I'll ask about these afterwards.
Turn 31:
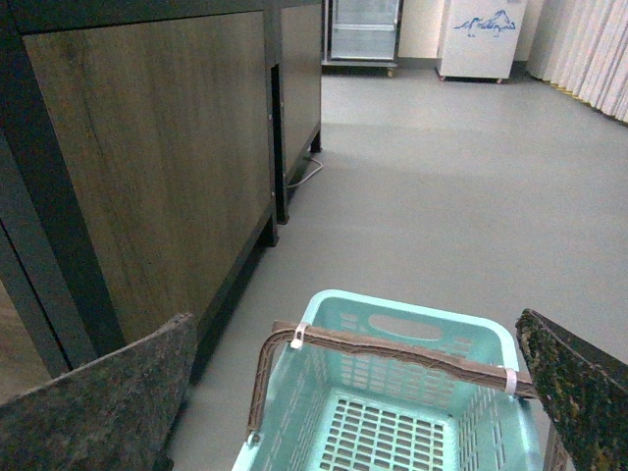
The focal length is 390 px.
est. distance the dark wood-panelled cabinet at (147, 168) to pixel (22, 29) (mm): 191
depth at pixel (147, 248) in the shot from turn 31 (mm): 472
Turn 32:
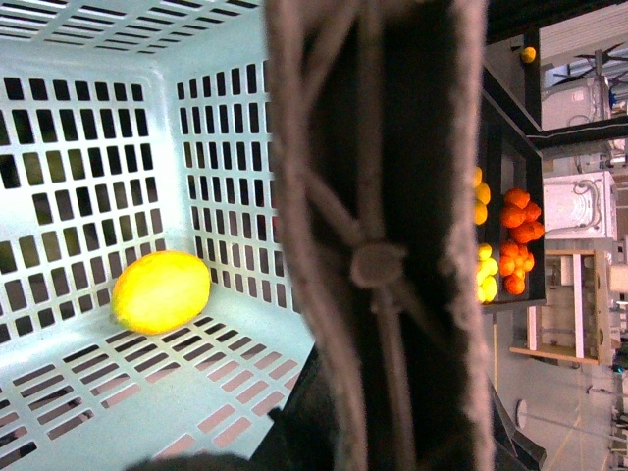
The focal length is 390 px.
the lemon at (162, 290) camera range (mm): 299
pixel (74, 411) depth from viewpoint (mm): 235
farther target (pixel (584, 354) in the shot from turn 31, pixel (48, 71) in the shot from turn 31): pixel (48, 71) in the shot from turn 31
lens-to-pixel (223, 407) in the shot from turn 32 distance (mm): 244
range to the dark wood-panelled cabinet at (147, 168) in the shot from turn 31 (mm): 460
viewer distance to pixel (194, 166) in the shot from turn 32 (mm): 317
